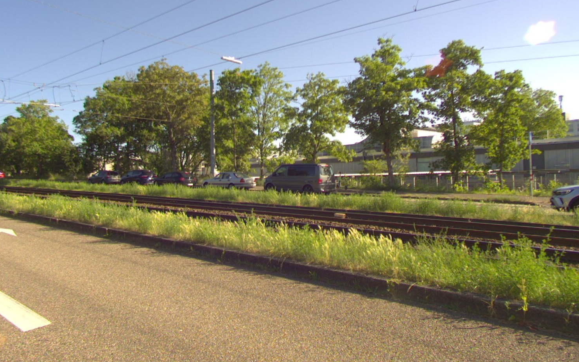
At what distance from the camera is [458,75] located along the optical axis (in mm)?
25221

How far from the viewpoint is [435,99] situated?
2682cm

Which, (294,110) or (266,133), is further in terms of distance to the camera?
(266,133)

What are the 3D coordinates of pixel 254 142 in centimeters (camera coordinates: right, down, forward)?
(-351, -376, 3894)

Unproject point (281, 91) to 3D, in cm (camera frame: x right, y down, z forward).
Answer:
(-88, -890, 3956)

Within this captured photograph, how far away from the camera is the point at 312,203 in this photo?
48.1ft

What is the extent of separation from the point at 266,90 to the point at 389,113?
16.4 metres

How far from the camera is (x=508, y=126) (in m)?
26.9

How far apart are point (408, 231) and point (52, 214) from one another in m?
9.50

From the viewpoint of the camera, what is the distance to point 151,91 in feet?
122

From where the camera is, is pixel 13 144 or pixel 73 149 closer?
pixel 73 149

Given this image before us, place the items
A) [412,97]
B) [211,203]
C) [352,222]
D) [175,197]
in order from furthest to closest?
1. [412,97]
2. [175,197]
3. [211,203]
4. [352,222]

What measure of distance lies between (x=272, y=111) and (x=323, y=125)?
11296mm

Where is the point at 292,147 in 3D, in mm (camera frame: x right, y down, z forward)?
(195, -2823, 34325)

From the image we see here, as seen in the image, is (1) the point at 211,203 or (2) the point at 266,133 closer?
(1) the point at 211,203

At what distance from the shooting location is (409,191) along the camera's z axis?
26.3 metres

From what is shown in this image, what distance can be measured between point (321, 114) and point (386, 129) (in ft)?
31.6

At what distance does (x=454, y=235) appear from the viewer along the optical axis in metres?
9.41

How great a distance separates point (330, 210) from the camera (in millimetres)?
13965

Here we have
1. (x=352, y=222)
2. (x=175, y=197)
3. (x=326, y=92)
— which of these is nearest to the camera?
(x=352, y=222)

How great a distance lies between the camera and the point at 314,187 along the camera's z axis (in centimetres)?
2305

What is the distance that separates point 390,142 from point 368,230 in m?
18.9

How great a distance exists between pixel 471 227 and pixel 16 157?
3075 inches
